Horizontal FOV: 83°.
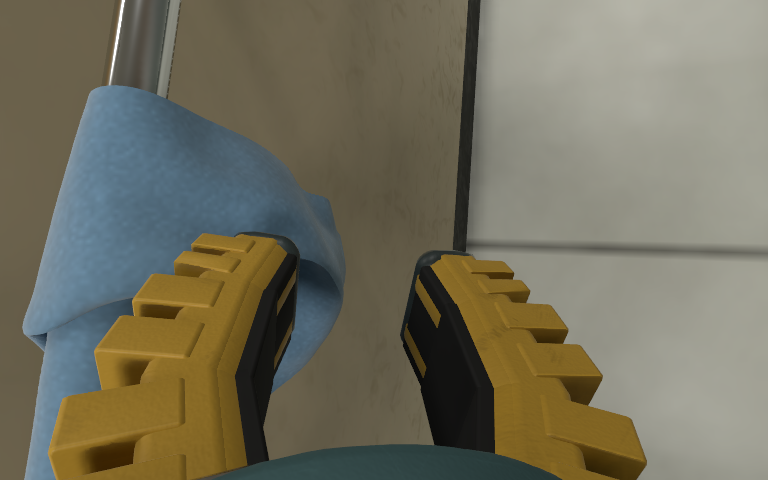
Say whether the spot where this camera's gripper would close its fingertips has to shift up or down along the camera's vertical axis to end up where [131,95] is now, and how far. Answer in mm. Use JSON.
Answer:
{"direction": "up", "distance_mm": 60}

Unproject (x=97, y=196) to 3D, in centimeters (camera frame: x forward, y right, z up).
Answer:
(11.4, -7.5, 1.1)

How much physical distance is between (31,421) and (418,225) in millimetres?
505

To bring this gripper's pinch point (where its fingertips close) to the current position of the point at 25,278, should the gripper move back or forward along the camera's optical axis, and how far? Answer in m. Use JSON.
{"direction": "forward", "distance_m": 0.085}

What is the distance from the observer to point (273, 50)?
1.150 feet

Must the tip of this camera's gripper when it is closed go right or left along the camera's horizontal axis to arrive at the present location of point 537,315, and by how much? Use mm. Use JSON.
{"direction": "right", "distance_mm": 42}

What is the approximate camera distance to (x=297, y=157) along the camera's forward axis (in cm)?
38.2

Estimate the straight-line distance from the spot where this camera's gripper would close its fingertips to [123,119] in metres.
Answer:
0.083

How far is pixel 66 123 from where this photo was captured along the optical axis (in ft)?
0.706

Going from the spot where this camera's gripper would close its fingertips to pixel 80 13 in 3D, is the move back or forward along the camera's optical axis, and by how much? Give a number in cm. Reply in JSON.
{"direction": "forward", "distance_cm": 10.3}

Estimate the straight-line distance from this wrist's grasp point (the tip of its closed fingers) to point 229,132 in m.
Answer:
0.078

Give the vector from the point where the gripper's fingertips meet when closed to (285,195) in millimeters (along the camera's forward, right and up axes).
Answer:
(33, -26, 35)

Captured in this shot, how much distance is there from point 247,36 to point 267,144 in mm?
79

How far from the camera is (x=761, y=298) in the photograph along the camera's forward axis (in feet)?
2.250

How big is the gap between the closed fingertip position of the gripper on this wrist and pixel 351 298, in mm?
360

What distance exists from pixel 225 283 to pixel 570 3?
1.010 metres

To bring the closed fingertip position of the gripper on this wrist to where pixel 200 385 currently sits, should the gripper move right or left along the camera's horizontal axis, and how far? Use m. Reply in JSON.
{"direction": "left", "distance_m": 0.020}

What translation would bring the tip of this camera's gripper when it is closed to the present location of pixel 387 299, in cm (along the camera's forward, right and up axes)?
(44.0, 1.2, -5.7)

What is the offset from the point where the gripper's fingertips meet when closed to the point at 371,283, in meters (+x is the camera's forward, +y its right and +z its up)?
(0.398, -0.007, -0.032)

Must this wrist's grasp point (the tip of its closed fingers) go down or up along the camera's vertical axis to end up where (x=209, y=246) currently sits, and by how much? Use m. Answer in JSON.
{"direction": "up", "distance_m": 0.018}
